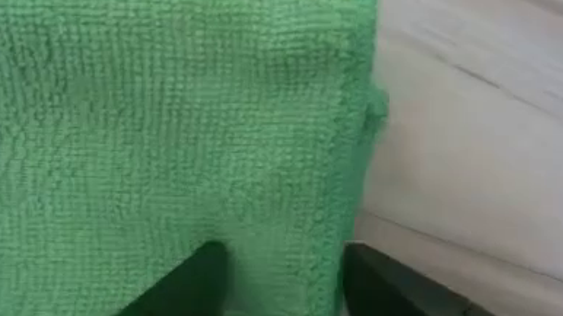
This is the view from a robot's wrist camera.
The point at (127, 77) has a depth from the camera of 0.097 meters.
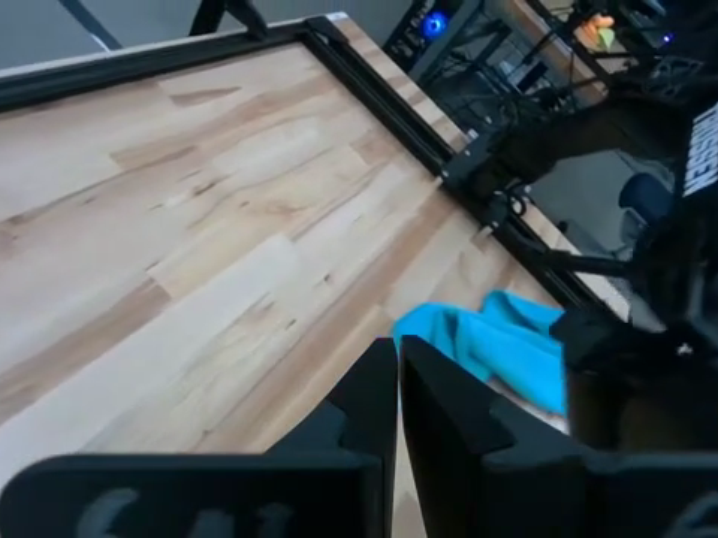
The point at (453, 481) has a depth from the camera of 0.067 meters.
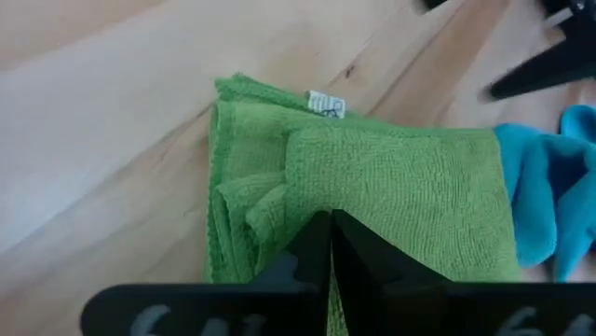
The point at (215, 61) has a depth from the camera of 0.126 meters.
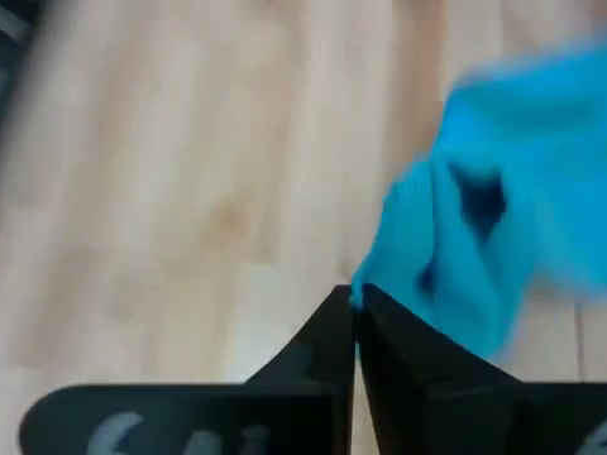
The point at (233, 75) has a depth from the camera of 0.330 meters.
